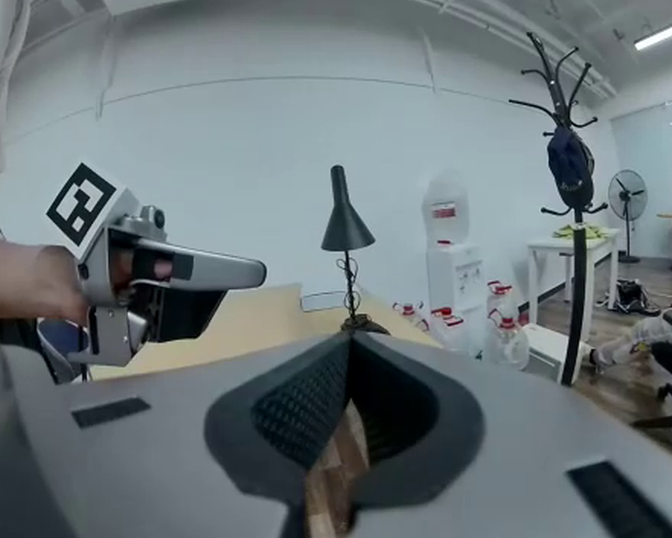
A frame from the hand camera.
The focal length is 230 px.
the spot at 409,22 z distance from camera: 127.3 centimetres
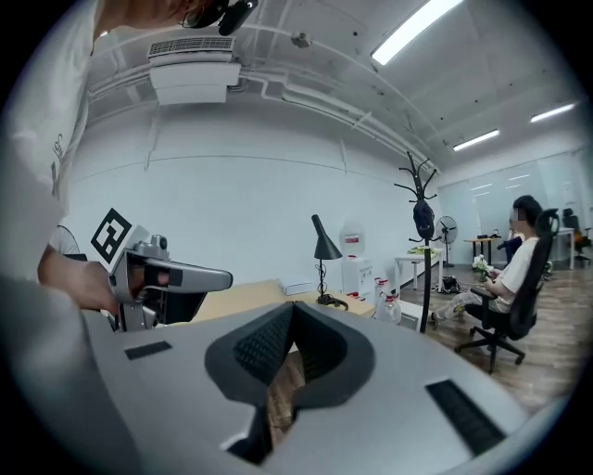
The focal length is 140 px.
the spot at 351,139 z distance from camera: 215.6 centimetres
